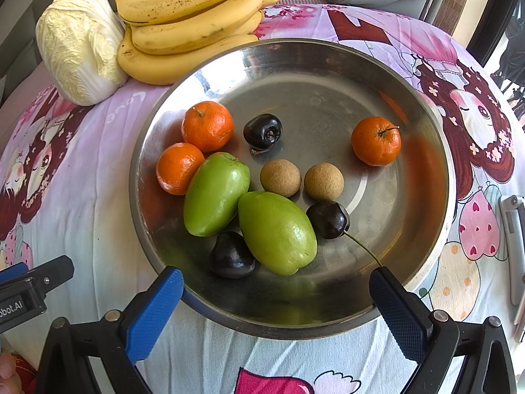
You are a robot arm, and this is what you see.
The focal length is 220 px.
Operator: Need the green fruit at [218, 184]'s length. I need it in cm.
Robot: Around 6 centimetres.
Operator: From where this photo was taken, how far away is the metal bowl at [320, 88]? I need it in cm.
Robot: Around 19 centimetres.
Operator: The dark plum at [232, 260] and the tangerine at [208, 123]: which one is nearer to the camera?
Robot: The dark plum.
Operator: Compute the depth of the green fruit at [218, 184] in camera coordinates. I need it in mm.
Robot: Around 129 millimetres.
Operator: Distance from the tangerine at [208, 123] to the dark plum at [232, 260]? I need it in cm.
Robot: Around 9 centimetres.
